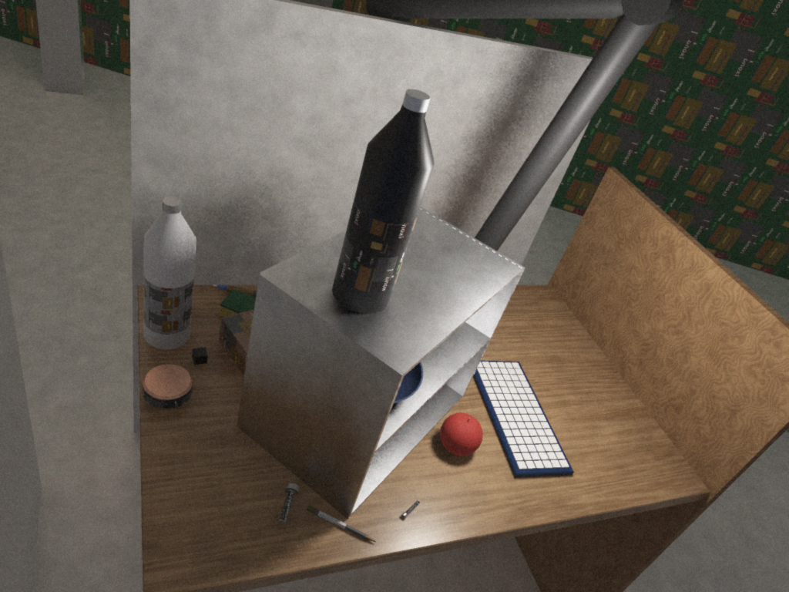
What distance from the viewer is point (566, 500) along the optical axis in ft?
3.77

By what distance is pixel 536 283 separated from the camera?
10.242ft

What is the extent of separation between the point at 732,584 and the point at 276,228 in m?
1.85

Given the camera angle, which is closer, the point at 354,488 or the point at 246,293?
the point at 354,488

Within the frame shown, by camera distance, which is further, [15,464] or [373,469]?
[15,464]

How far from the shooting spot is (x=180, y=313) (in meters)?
1.15

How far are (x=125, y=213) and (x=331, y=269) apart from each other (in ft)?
6.89

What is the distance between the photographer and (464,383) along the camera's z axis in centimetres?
126.9

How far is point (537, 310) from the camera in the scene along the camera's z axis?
1.62 m

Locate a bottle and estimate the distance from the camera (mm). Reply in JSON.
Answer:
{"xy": [169, 277], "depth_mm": 1079}

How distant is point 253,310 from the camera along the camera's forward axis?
1.24 meters

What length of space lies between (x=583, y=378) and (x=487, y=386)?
283mm

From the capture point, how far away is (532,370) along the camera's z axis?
4.659 ft

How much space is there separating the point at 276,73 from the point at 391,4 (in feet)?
0.94

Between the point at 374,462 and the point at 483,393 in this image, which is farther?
the point at 483,393

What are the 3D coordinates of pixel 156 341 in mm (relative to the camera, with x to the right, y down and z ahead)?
(-460, 89, 1173)

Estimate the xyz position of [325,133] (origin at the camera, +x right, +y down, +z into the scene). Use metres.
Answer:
(-0.159, -0.375, 1.399)

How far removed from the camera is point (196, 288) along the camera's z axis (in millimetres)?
1343
